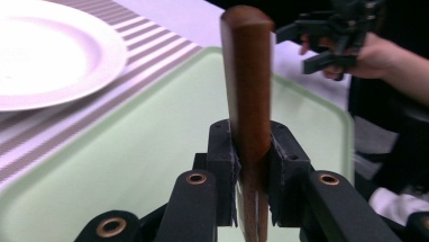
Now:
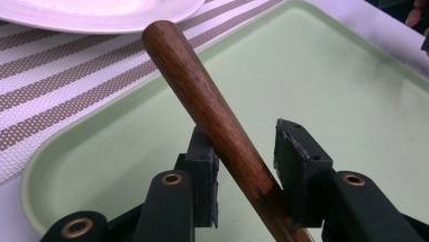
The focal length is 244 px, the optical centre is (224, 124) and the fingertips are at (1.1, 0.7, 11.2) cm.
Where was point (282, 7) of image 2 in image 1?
[201, 54]
